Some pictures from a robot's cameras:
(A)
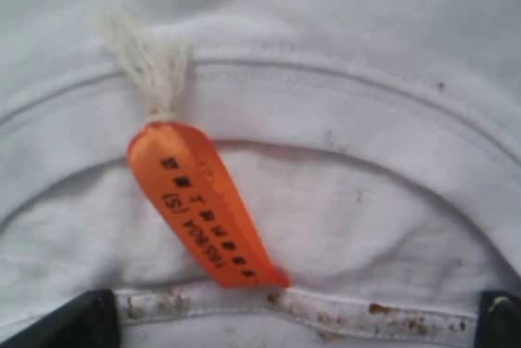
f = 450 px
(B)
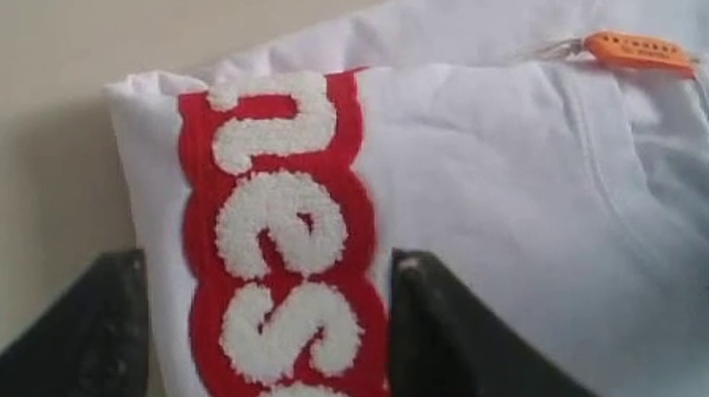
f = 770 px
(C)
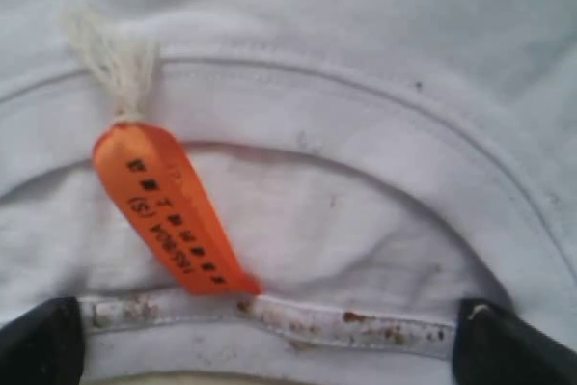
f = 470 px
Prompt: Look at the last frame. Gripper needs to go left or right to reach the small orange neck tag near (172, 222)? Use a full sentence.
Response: To line up with the small orange neck tag near (172, 222), the gripper must shift left.

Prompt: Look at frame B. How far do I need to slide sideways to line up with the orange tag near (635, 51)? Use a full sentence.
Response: The lateral shift required before the jaws line up with the orange tag near (635, 51) is 14.9 centimetres right.

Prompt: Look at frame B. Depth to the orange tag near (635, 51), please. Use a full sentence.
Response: Measured from the camera, the orange tag near (635, 51) is 31.9 centimetres away.

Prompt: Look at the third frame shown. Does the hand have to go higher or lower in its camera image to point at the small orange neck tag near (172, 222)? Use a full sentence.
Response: For pointing at the small orange neck tag near (172, 222), the required shift in the wrist image is up.

